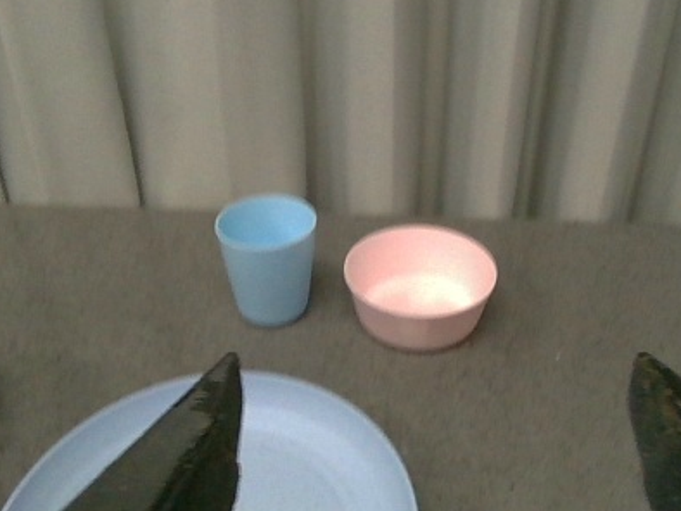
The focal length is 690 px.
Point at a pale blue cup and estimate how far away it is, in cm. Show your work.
Position in the image: (265, 230)
Edge pixels: (265, 195), (265, 325)
Size in the image = 325 − 195 = 130 px
True size ≈ 10.7 cm
Distance from the camera = focal length × true size / size in the image = 690 × 10.7 / 130 = 56.8 cm
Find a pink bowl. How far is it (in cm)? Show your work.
Position in the image: (422, 278)
Edge pixels: (350, 287), (493, 287)
Size in the image = 493 − 350 = 143 px
True size ≈ 11.5 cm
Distance from the camera = focal length × true size / size in the image = 690 × 11.5 / 143 = 55.5 cm
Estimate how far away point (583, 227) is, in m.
0.69
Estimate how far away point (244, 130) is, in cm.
65.8
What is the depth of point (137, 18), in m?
0.62
